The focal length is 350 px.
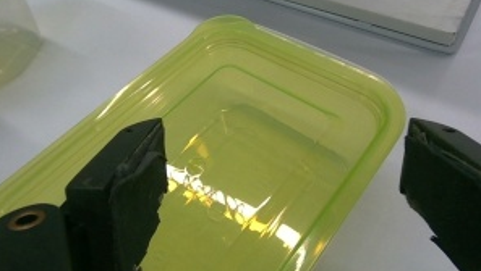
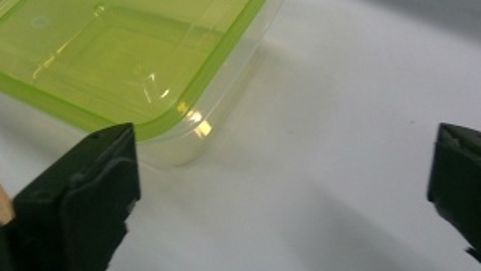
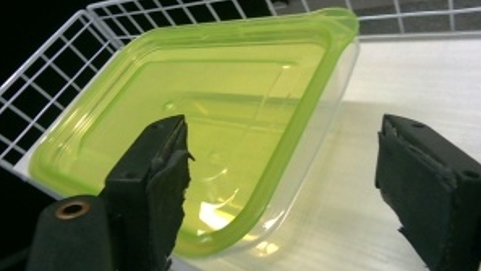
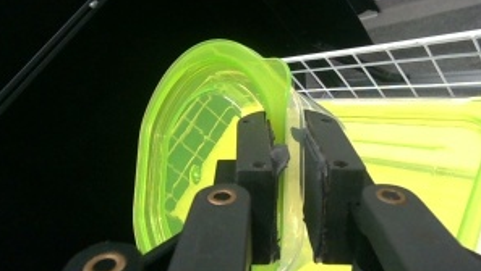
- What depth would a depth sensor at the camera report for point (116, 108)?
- 1161mm.
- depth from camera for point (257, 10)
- 1407mm.
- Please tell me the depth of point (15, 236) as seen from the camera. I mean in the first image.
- 64mm.
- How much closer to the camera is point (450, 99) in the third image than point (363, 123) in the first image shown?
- 46mm.
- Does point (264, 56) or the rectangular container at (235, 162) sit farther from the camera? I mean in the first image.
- Point (264, 56).
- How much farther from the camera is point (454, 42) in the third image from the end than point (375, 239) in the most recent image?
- 106mm.
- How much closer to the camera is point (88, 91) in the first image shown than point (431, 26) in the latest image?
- 1290mm.
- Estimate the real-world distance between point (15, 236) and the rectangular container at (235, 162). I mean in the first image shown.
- 132mm.
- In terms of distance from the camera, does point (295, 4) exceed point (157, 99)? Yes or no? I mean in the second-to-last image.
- Yes.
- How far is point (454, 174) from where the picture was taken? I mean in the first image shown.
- 77mm.
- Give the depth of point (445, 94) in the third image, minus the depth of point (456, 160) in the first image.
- 72mm.
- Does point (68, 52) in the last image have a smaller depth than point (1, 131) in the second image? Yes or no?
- No.
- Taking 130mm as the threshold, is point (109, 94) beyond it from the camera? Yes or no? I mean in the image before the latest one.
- Yes.
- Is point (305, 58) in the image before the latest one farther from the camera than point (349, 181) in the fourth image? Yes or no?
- Yes.
